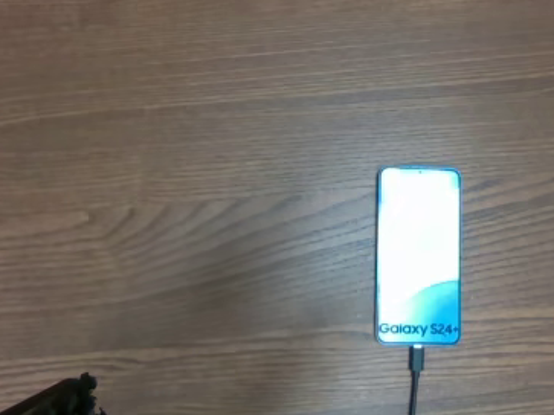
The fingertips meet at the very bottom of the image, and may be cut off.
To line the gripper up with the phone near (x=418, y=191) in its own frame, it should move 7.7 cm right and 9.2 cm down.
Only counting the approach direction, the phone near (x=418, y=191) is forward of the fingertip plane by 34.9 cm.
